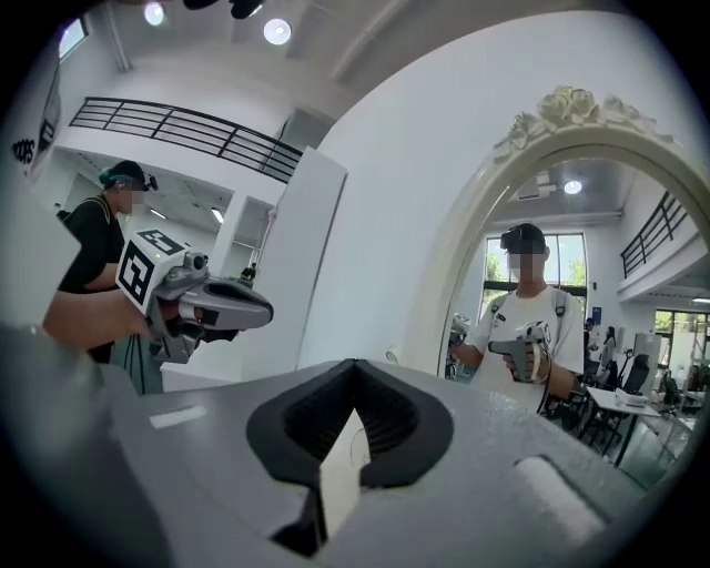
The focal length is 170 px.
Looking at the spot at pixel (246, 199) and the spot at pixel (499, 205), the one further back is the spot at pixel (246, 199).
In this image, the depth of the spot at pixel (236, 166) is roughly 2.1 m.
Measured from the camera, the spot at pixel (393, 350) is 0.3 m away.
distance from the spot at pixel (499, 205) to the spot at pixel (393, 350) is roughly 0.3 m
